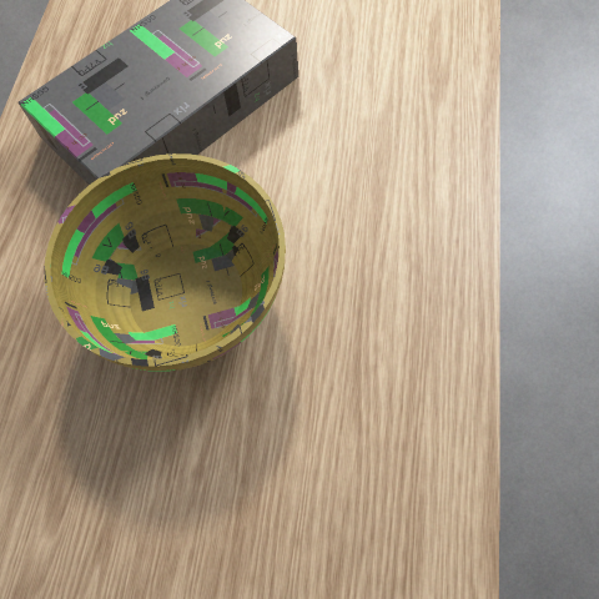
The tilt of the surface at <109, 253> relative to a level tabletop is 56°.
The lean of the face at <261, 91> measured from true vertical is 0°.
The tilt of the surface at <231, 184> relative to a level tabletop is 78°.
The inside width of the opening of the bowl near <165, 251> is 100 millimetres.
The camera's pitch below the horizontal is 65°.
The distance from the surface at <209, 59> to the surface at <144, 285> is 129 millimetres.
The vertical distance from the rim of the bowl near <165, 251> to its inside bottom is 43 millimetres.
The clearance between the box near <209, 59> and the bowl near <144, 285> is 12 millimetres.
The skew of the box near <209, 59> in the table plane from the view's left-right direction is 44°.
